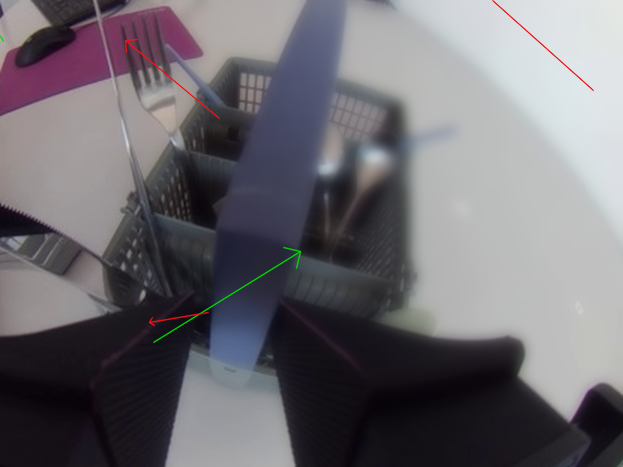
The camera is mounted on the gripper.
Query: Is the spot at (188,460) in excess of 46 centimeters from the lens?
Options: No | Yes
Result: No
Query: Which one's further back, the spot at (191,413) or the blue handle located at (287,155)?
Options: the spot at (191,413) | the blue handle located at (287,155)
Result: the spot at (191,413)
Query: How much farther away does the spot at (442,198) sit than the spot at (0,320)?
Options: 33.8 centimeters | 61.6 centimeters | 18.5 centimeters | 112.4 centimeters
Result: 18.5 centimeters
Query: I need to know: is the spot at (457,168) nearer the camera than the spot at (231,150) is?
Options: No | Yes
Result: No
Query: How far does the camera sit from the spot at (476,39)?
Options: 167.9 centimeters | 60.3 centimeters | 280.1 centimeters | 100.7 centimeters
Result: 60.3 centimeters
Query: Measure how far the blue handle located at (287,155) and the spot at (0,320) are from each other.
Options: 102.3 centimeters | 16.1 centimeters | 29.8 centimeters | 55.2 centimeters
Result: 29.8 centimeters
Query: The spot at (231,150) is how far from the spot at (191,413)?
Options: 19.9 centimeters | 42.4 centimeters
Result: 19.9 centimeters
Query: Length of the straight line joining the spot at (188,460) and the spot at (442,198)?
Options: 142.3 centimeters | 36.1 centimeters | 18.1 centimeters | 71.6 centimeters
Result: 36.1 centimeters
